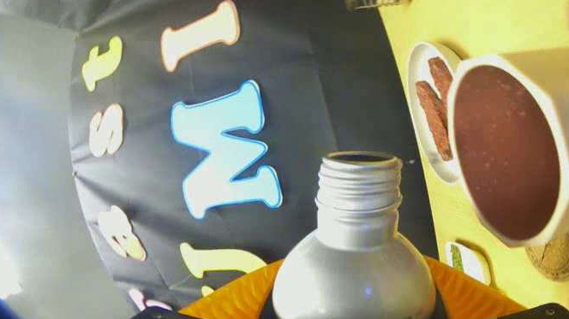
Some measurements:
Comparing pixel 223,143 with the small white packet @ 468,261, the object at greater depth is pixel 223,143.
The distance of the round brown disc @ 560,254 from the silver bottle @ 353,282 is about 18.6 cm.
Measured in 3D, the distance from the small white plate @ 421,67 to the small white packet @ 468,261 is 33.1 cm.
